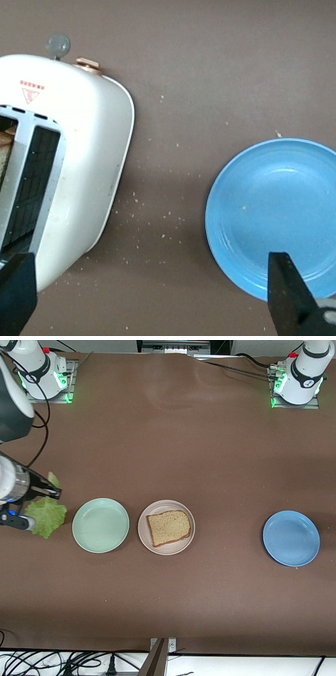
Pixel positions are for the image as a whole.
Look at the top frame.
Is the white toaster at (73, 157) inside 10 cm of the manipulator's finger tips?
no
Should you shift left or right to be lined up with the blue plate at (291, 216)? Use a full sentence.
To center on the blue plate at (291, 216), the arm must translate right.
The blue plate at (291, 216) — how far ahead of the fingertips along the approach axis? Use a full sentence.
The approach depth from the fingertips to the blue plate at (291, 216) is about 313 mm.
